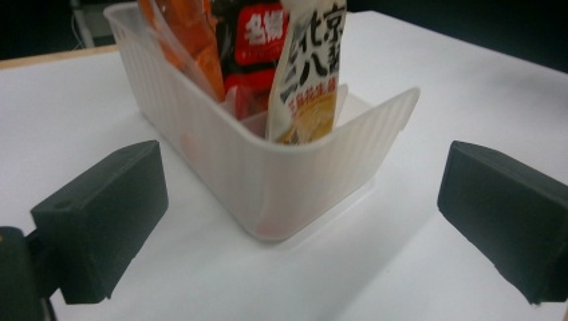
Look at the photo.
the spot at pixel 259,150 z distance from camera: 130 mm
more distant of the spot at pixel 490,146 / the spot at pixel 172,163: the spot at pixel 490,146
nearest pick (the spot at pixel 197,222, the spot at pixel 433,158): the spot at pixel 197,222
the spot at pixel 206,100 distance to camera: 147 mm
